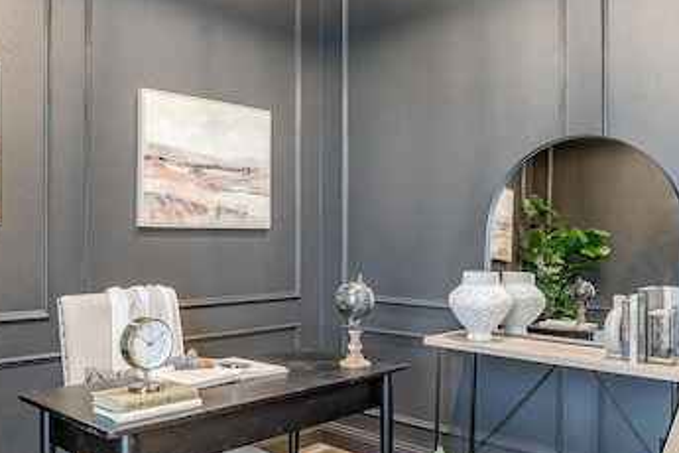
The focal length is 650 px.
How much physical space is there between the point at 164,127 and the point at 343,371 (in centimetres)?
168

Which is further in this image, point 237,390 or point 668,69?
point 668,69

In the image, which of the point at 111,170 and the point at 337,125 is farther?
the point at 337,125

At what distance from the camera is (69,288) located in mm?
2945

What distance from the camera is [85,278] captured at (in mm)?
3000

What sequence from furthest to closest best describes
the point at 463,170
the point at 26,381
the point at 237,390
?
the point at 463,170
the point at 26,381
the point at 237,390

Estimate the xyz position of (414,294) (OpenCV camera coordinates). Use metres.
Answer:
(0.42, 0.39, 3.75)

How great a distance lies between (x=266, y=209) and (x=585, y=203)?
5.70 feet

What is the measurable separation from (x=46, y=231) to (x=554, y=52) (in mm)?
2507

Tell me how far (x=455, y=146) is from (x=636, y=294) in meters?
1.27

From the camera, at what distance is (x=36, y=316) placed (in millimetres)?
2810

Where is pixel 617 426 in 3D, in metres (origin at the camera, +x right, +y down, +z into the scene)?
(1.25, 0.91, 2.99)

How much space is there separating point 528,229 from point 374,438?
153 cm

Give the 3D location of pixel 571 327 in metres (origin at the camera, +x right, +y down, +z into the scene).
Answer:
(1.08, 0.47, 3.07)

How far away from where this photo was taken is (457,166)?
3562 millimetres

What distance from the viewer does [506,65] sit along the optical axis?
337 cm

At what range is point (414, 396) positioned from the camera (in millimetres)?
3732

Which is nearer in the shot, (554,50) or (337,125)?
(554,50)

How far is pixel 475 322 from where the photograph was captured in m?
3.05

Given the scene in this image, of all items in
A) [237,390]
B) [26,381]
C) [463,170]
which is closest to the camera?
[237,390]

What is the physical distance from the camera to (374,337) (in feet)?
12.8

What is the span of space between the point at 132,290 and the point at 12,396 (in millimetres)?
713

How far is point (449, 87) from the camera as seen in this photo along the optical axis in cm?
360
